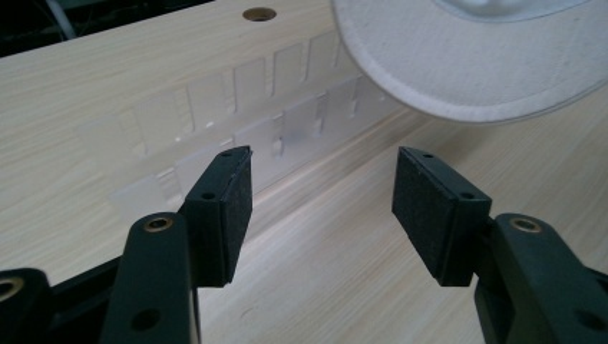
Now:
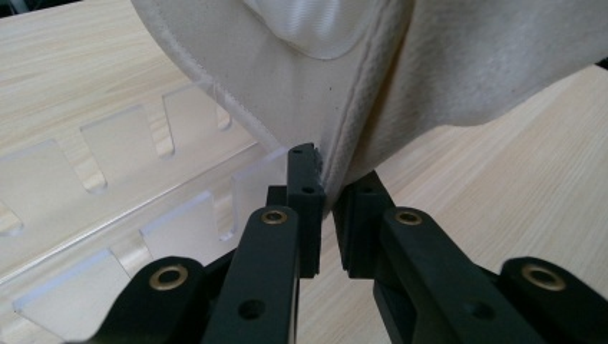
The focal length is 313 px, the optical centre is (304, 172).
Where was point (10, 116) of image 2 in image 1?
[115, 97]
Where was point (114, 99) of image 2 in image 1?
[183, 84]
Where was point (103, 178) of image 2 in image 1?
[193, 123]
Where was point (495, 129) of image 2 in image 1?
hidden
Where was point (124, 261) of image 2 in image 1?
hidden
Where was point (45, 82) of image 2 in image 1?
[134, 74]
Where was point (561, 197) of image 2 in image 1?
[525, 145]
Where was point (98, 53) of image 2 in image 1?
[168, 54]
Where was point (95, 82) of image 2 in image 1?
[168, 73]
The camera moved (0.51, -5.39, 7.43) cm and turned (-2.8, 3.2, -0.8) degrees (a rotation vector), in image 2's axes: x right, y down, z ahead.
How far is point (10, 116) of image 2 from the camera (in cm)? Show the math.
Same point in image 1: (115, 97)
Lens distortion: small
Corrected for the turn = (115, 97) rotated by (2.8, -3.2, 0.8) degrees = (89, 75)
Shift in x = 89 - 10 = 79 px
Pixels from centre = 89 - 304 = -215 px
Depth = (focal length * move right - pixels from centre * move ahead) / shift = (313 * 0.51 - (-215) * 7.43) / 79 = (159.63 - (-1597.45)) / 79 = 1757.08 / 79 = 22.2 cm
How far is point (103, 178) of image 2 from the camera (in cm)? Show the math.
Same point in image 1: (193, 123)
Lens distortion: small
Corrected for the turn = (193, 123) rotated by (2.8, -3.2, 0.8) degrees = (173, 104)
Shift in y = 104 - 178 = -74 px
Pixels from centre = 104 - 172 = -68 px
Depth = (focal length * move down - pixels from centre * move ahead) / shift = (313 * (-5.39) - (-68) * 7.43) / (-74) = (-1687.07 - (-505.24)) / (-74) = -1181.83 / (-74) = 16.0 cm
